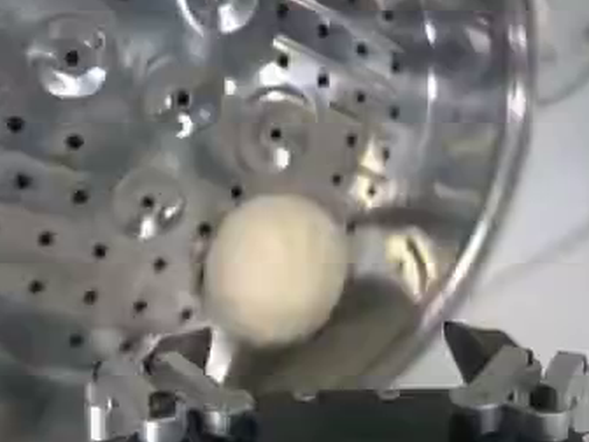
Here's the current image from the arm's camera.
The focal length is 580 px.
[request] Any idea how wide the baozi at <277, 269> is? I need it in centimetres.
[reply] ~6.9 centimetres
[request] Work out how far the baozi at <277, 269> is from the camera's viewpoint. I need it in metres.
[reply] ~0.274 metres
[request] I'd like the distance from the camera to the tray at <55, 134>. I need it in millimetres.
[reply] ~248 millimetres
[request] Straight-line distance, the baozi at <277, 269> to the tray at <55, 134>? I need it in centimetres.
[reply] ~11.5 centimetres
